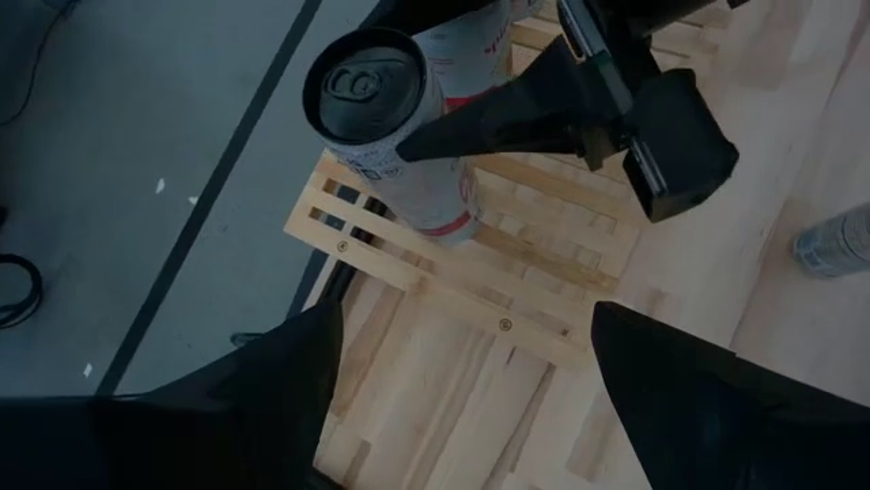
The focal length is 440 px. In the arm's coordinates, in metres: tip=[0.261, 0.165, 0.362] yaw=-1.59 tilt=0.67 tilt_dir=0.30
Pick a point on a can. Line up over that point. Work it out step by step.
Can: pixel (394, 123)
Going straight down, the gripper lands at: (536, 366)
Error right in the image: about -0.036 m
Error up in the image: about 0.083 m
Image right, in the arm's axes = (cos(yaw), sin(yaw)) = (cos(-1.59), sin(-1.59)) = (-0.019, -1.000)
Image up, in the arm's axes = (-sin(yaw), cos(yaw)) = (1.000, -0.019)
Move = error right * image right + error up * image up = -0.036 * (-0.019, -1.000) + 0.083 * (1.000, -0.019) = (0.084, 0.034) m
New position = tip + move = (0.261, 0.165) + (0.084, 0.034) = (0.345, 0.199) m
Length of the move = sqrt(0.084^2 + 0.034^2) = 0.091 m
Lined up to begin with (within 0.02 m)? 0.091 >= 0.02, so no
